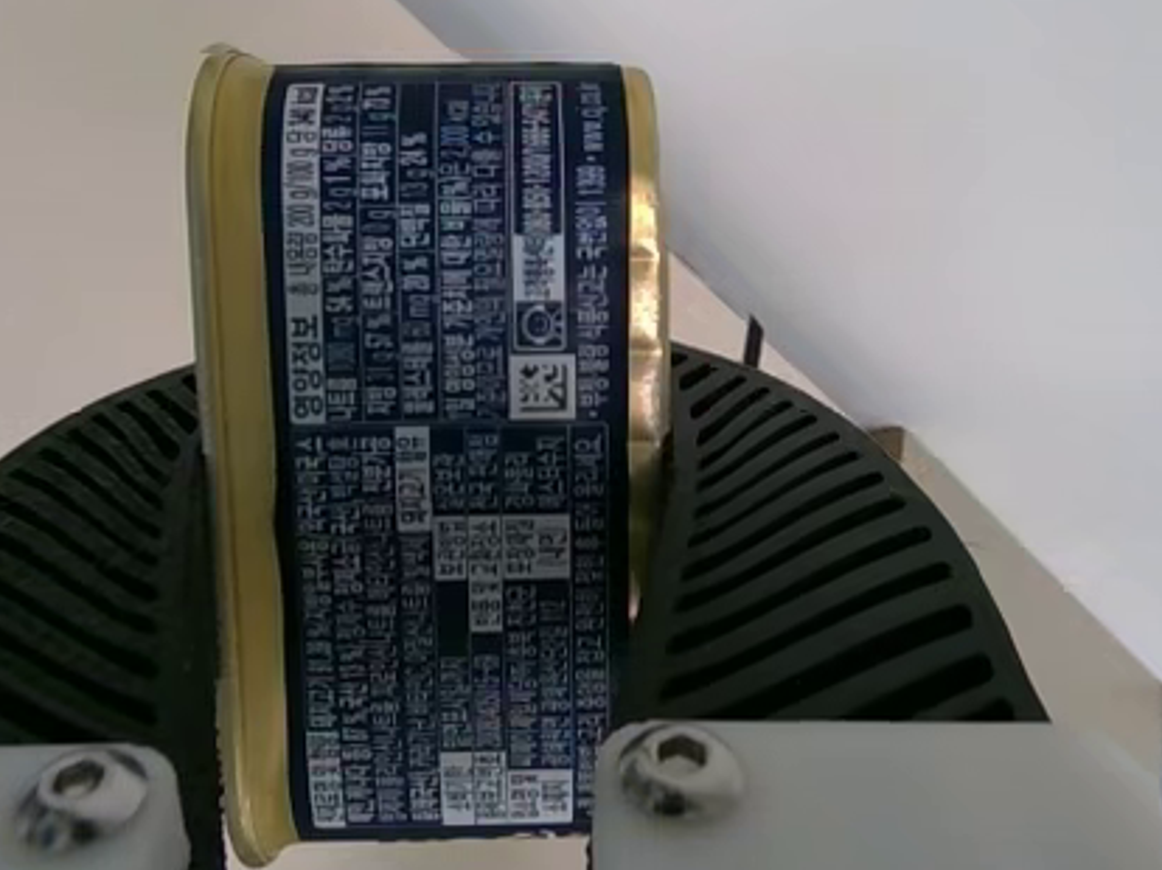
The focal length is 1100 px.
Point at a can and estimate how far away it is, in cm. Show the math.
Location: (428, 239)
Edge pixels: (417, 65), (462, 835)
Span in the image = sqrt((462 - 417)**2 + (835 - 65)**2) = 771 px
Real span ~ 8.0 cm
Depth = focal length * real span / span in the image = 1100 * 8.0 / 771 = 11.4 cm
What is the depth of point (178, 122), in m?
0.518
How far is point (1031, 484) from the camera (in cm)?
103.9
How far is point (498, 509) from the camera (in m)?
0.110
